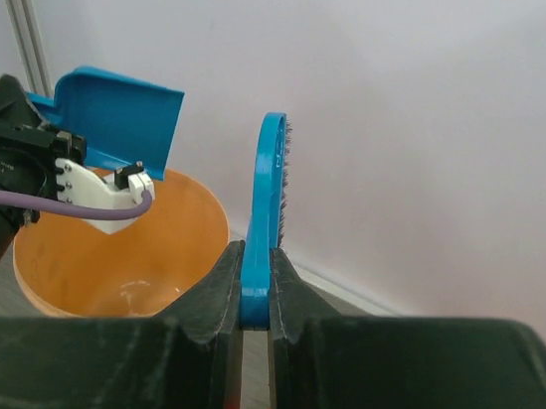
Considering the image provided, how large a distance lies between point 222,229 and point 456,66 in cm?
34.0

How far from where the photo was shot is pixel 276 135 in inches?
6.98

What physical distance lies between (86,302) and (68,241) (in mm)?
128

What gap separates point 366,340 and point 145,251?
2.055 feet

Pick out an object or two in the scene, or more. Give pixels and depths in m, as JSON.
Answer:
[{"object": "orange bucket", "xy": [123, 255], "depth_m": 0.614}, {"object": "blue brush", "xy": [271, 187], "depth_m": 0.160}]

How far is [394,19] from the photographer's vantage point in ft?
1.493

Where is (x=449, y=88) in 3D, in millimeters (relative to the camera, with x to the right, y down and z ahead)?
(212, -140, 472)

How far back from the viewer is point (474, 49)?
438 mm

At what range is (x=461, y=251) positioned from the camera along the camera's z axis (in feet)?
1.957

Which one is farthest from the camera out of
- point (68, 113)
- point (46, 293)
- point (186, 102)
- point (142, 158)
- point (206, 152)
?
point (206, 152)

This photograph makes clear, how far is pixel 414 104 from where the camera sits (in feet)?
1.640

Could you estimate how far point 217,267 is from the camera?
0.115m

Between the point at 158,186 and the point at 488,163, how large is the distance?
0.440 meters

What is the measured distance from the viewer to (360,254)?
2.271 feet

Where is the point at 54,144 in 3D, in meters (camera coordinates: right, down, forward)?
(-0.169, -0.046, 0.294)

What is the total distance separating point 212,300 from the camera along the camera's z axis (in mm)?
90

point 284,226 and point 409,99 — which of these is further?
point 284,226

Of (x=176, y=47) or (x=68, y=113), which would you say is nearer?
(x=68, y=113)
